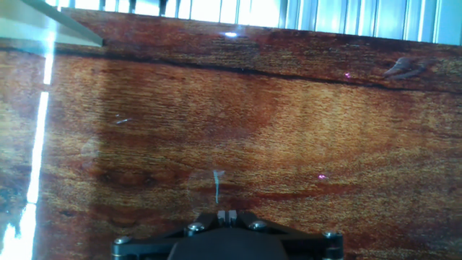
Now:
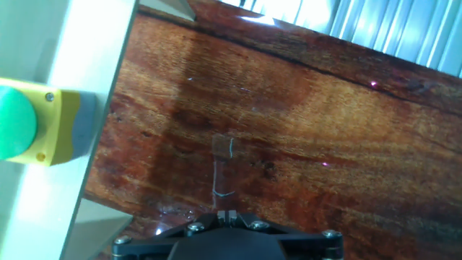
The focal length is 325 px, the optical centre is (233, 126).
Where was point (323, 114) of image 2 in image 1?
[300, 132]
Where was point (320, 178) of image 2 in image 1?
[318, 217]
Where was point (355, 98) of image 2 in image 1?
[337, 102]
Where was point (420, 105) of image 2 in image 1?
[423, 91]
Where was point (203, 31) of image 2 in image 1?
[118, 56]
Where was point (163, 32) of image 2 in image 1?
[64, 70]
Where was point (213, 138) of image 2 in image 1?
[161, 197]
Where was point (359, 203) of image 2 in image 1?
[377, 239]
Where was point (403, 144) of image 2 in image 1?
[414, 147]
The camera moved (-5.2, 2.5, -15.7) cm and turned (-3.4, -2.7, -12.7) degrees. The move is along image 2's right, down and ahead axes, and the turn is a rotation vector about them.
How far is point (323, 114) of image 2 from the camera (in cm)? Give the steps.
In image 1: (300, 132)
Lens distortion: small
With the camera's turn undone = (300, 132) rotated by (3.4, 2.7, 12.7) degrees = (315, 129)
Disparity in y = 129 - 114 = 15 px
Pixels from centre = 129 - 126 = 3 px
Depth = (focal length * move down - pixels from centre * move ahead) / disparity = (325 * 2.5 - 3 * (-15.7)) / 15 = (812.5 - (-47.1)) / 15 = 859.6 / 15 = 57.3 cm
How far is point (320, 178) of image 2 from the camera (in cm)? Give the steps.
In image 1: (318, 217)
Lens distortion: small
With the camera's turn undone = (318, 217) rotated by (3.4, 2.7, 12.7) degrees = (313, 216)
Disparity in y = 216 - 178 = 38 px
Pixels from centre = 216 - 126 = 90 px
Depth = (focal length * move down - pixels from centre * move ahead) / disparity = (325 * 2.5 - 90 * (-15.7)) / 38 = (812.5 - (-1413)) / 38 = 2225.5 / 38 = 58.6 cm
